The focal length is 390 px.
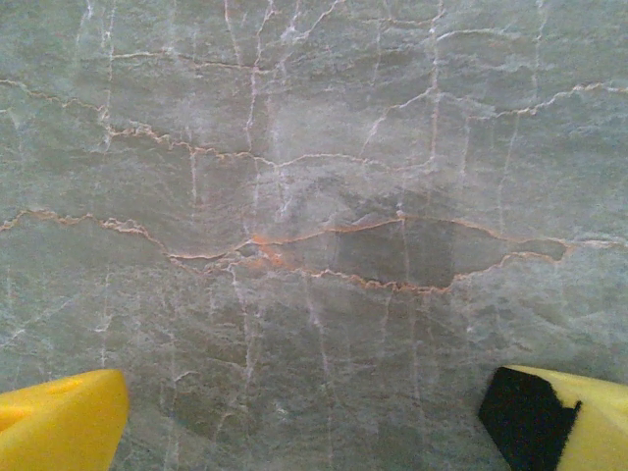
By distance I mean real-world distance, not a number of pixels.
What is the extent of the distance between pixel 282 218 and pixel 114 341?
60mm

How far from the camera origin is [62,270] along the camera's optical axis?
11.3cm

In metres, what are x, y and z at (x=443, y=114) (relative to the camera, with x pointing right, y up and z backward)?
(0.032, 0.029, -0.091)

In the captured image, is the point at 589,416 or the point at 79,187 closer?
the point at 589,416

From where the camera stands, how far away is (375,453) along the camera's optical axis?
0.094 meters

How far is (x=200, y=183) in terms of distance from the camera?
0.341ft

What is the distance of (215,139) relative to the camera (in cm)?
10.3

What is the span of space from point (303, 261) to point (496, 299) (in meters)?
0.046

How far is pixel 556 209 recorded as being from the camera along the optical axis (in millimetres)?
86

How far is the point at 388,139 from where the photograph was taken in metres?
0.094

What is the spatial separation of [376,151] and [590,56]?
0.167ft

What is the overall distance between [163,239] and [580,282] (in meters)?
0.103

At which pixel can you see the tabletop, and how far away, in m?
(314,196), 0.098 m

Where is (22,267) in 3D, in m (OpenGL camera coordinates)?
(-0.087, -0.009, -0.115)

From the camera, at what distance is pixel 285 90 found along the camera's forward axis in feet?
0.326

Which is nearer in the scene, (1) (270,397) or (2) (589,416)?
(2) (589,416)

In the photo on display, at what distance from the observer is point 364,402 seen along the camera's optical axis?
0.310ft
